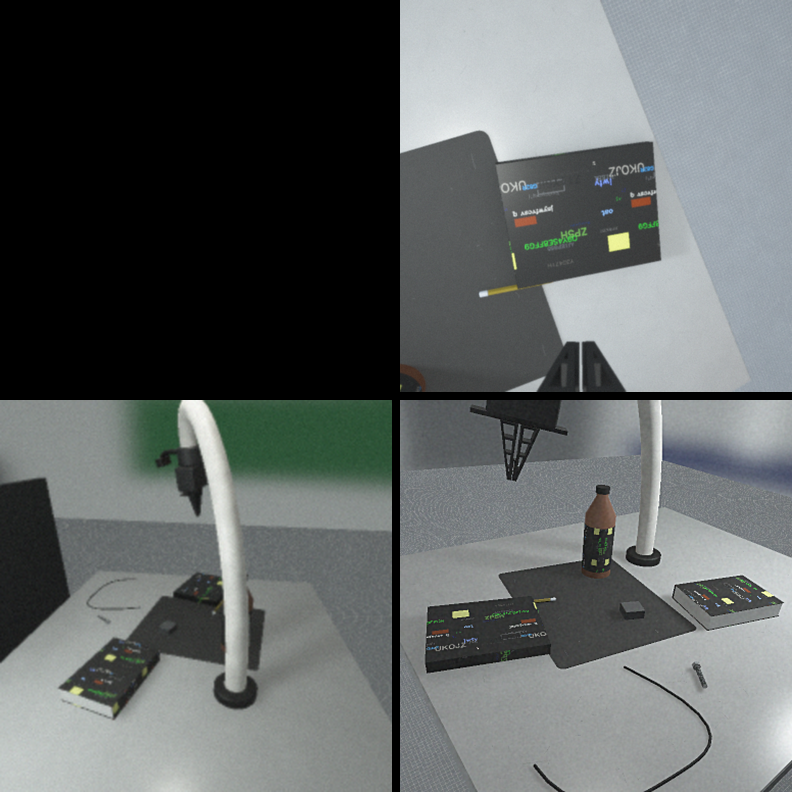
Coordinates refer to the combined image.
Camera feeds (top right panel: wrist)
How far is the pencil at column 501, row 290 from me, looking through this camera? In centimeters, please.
41.0
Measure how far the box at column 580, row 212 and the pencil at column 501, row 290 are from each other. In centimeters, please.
14.2
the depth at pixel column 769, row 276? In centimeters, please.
148.7
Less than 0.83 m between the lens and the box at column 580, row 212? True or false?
True
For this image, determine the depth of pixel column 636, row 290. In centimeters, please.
46.2
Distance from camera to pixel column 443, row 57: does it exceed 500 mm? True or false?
False
